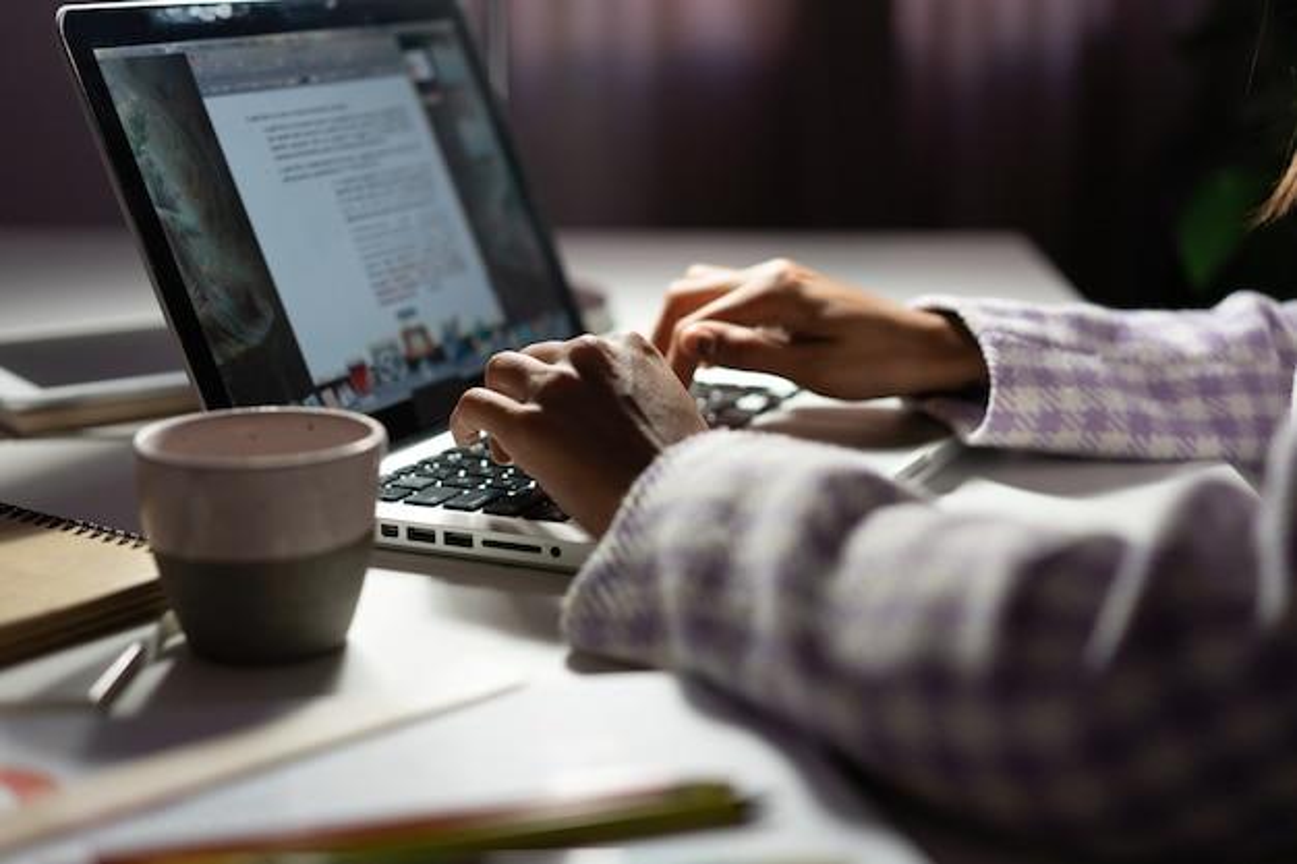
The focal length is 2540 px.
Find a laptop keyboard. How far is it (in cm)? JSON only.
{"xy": [516, 487], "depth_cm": 101.5}
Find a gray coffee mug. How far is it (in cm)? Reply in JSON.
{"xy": [262, 525], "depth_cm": 84.7}
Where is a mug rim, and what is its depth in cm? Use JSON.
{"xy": [260, 461], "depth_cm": 84.3}
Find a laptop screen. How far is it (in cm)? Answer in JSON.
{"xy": [336, 208], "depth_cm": 117.5}
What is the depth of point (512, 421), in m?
0.98
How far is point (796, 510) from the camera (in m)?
0.82
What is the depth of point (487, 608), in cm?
93.4
